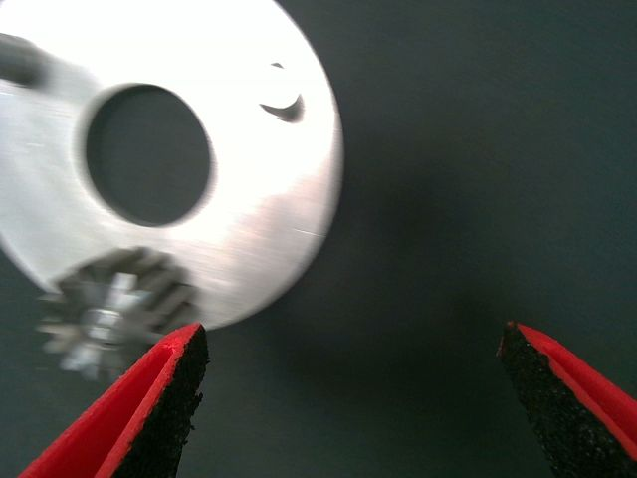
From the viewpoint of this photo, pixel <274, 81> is 0.128 m away.
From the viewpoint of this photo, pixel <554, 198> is 0.141 m away.
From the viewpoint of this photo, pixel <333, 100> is 0.133 m away.
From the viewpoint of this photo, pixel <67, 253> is 0.144 m away.
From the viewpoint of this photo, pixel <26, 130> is 0.134 m away.
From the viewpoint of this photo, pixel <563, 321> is 0.152 m away.
